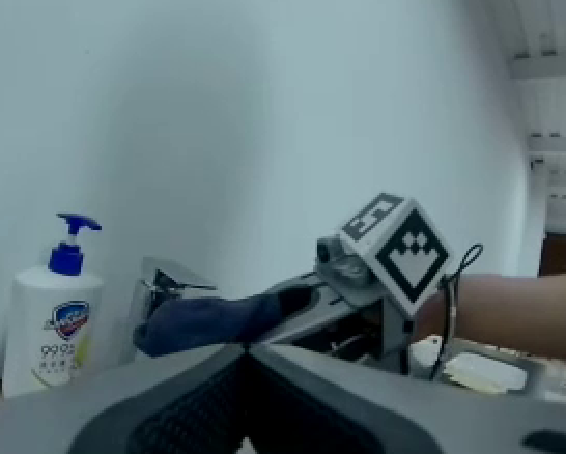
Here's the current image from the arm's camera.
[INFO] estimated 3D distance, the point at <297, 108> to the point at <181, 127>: 227 mm
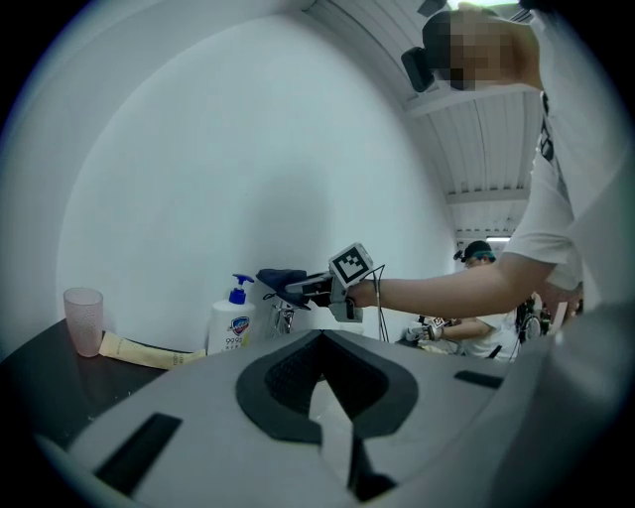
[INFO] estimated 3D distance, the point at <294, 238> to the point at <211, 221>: 211 mm
